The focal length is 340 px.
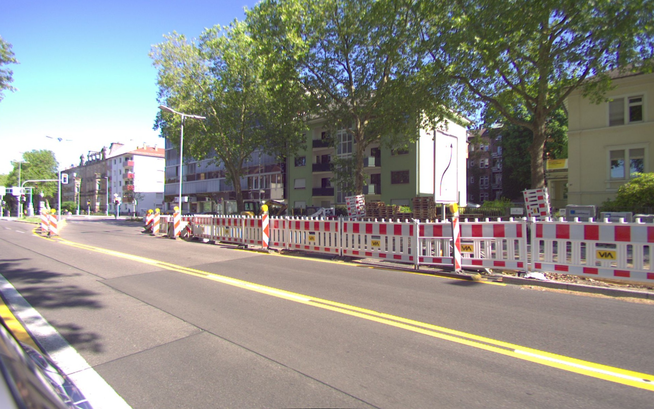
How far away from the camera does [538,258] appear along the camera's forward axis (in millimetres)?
13083

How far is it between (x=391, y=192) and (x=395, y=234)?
86.2 ft

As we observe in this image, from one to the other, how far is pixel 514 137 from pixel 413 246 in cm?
5054

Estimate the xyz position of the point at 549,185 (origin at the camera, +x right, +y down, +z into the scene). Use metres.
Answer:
(37.79, -2.91, 56.43)

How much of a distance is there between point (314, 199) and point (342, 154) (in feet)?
21.5

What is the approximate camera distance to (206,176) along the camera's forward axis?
55.5 meters

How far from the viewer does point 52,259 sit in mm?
9973

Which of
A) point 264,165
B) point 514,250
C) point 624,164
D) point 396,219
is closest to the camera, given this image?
point 514,250

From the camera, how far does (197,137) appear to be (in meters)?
37.8

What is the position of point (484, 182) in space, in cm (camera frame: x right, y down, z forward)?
(3723, -467, 7773)

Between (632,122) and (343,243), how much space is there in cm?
2071

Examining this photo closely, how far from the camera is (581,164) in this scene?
24.0m

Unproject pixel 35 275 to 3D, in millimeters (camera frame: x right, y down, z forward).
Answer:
(-6430, 1569, 7624)

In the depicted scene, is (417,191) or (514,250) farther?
(417,191)

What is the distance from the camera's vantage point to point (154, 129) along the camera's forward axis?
3854cm

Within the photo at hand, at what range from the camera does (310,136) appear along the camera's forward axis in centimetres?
4135

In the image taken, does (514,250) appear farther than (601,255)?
Yes

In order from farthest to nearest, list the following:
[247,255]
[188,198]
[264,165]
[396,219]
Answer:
[188,198] → [264,165] → [396,219] → [247,255]

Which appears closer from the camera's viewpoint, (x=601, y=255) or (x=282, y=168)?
(x=601, y=255)

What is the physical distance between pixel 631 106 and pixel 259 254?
2667cm

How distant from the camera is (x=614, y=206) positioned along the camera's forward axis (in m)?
18.8

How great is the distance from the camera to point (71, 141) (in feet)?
121

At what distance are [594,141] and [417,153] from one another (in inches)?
513
